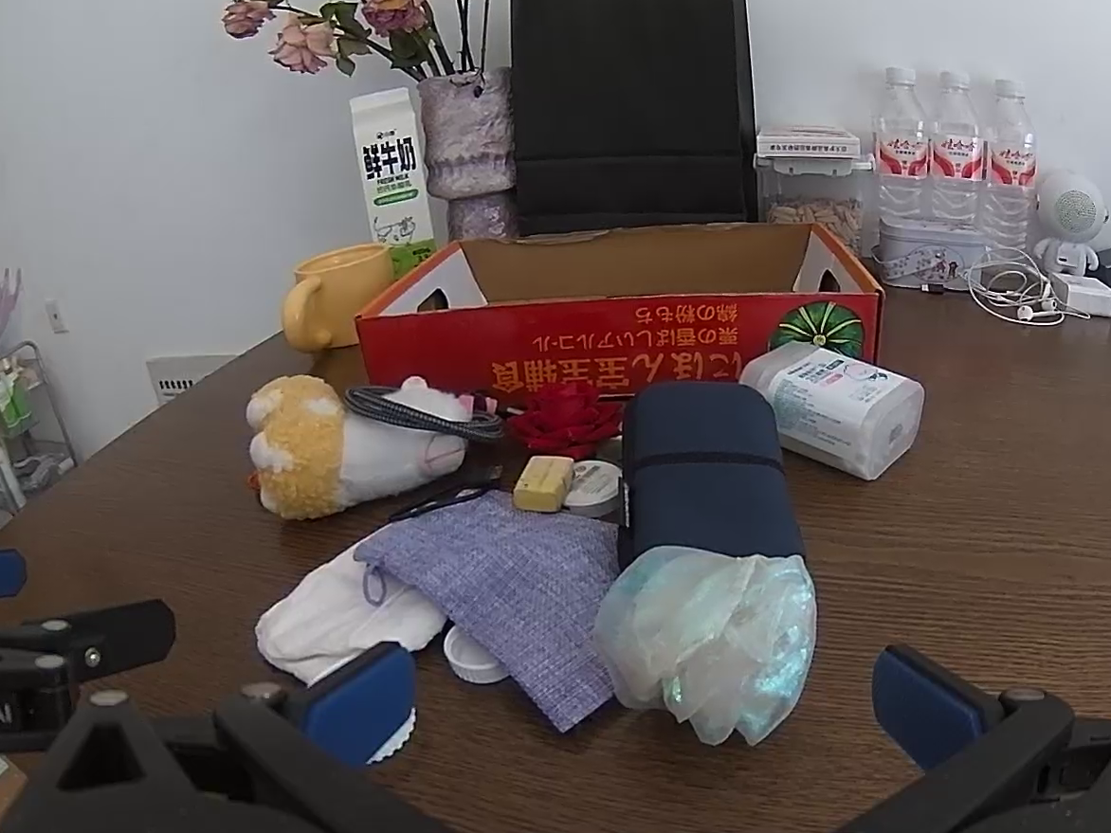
[request] Which way should a virtual pan shift the view, left or right, so that the yellow mug drifts toward the centre?
[reply] Left.
[request] In the picture, is moving to the yellow mug from the centre a move towards or away from the right edge?
[reply] Away from.
